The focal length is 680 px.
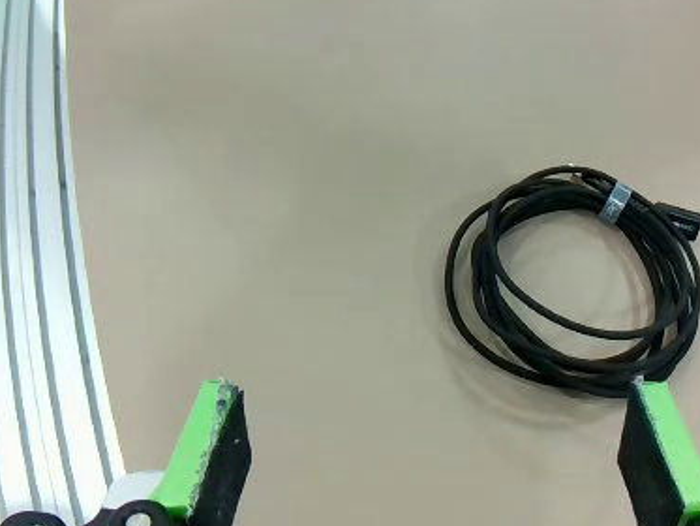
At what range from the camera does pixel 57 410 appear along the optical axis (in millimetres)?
466

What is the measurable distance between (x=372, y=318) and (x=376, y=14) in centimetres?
23.6

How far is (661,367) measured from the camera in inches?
12.90

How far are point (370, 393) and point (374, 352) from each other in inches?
0.88

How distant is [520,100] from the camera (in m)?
0.430

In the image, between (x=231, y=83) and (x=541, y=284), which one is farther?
(x=231, y=83)

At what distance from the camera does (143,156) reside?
0.398 metres

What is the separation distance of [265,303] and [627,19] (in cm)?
35.8

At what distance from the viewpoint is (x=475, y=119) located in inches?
16.54

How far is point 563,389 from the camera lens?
13.20 inches

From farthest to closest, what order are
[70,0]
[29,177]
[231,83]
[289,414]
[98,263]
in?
[29,177], [70,0], [231,83], [98,263], [289,414]

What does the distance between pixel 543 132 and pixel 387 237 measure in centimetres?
13.1

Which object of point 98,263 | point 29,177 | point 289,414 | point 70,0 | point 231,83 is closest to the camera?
point 289,414

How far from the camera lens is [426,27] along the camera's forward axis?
46.1cm

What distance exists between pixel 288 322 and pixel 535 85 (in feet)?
0.771

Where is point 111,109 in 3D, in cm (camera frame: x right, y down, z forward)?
(-15.7, -9.7, 41.6)

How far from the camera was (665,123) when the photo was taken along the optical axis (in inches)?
16.85

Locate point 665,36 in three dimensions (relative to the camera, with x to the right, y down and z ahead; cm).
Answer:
(24.6, -17.8, 47.3)

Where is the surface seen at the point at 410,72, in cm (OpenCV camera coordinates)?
(3.9, -12.7, 43.8)

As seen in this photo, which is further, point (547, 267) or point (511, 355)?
point (547, 267)

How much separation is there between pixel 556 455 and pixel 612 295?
10.0 centimetres

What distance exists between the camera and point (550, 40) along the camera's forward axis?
1.512 feet
